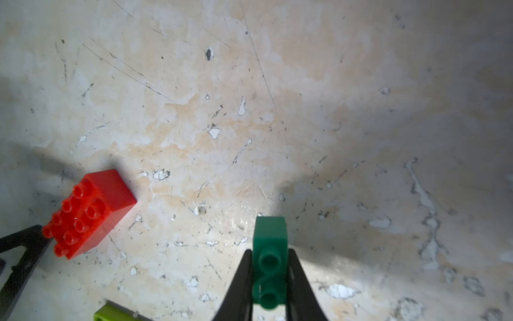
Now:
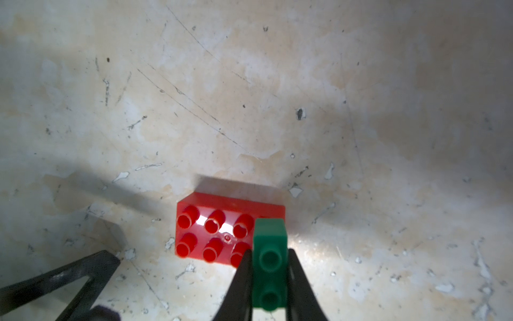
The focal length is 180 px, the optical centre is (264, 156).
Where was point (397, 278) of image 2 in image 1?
[325, 215]
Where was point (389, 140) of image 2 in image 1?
[293, 63]
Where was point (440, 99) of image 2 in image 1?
[340, 7]
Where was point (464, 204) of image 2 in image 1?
[388, 120]
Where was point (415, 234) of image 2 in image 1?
[337, 162]
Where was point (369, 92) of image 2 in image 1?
[267, 18]
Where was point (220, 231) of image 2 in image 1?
moved
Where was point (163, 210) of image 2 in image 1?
[113, 165]
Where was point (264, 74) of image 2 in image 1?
[174, 24]
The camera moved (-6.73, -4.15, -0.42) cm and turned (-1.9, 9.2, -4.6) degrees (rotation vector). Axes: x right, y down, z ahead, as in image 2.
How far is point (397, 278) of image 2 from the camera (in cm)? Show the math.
Match in image 1: (325, 215)
Lens distortion: small, but non-square pixels can throw off triangulation
Depth by eye ≈ 11.3 cm
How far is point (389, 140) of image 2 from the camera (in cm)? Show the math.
Match in image 1: (293, 63)
Lens distortion: small, but non-square pixels can throw off triangulation
Depth by eye ≈ 10.3 cm
